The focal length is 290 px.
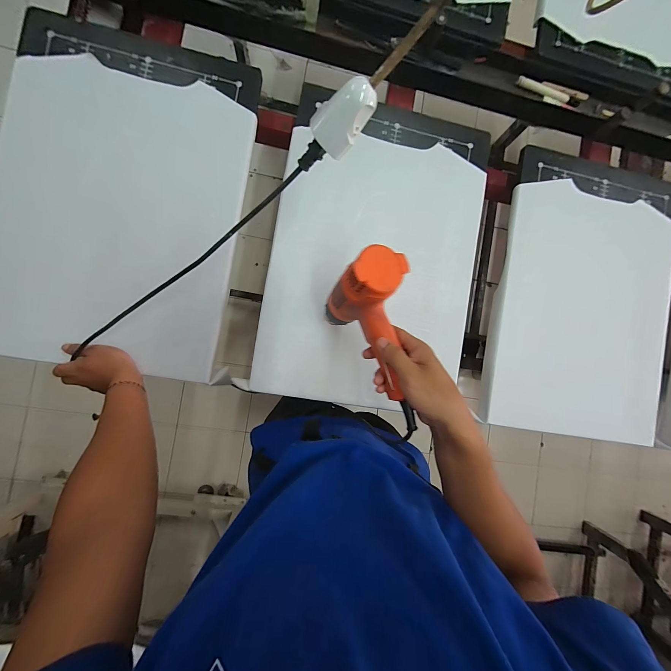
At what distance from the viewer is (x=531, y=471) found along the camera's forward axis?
1.690m

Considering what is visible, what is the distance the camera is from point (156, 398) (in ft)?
4.234

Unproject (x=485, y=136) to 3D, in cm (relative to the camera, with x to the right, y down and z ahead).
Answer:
(31.4, -41.8, 60.3)

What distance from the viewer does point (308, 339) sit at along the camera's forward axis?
0.562 metres

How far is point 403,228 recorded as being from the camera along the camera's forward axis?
0.572 metres

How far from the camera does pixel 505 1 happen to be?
0.625 m

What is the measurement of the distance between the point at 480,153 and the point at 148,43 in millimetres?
671

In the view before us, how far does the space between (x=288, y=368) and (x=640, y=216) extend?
2.828 ft

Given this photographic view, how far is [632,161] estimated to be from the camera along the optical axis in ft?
2.634

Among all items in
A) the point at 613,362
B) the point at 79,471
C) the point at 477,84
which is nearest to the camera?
the point at 79,471

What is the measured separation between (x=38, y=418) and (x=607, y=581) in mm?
3172

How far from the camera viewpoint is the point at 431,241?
0.566 metres

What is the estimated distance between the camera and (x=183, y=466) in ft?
4.502

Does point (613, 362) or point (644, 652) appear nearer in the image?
point (644, 652)

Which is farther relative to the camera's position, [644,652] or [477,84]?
[477,84]

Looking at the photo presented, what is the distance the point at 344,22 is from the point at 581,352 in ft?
3.107

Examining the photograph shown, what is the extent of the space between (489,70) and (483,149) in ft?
0.537

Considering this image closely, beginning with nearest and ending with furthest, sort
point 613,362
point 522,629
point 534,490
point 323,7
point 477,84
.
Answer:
point 522,629 < point 323,7 < point 477,84 < point 613,362 < point 534,490

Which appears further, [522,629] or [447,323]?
[447,323]

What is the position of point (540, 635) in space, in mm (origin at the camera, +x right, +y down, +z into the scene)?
(148, 217, 208)

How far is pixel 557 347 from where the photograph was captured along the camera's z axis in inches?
32.13

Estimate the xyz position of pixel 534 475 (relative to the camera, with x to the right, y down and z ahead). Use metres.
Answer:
(1.166, 0.821, 1.684)

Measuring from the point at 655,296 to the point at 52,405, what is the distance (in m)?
2.330
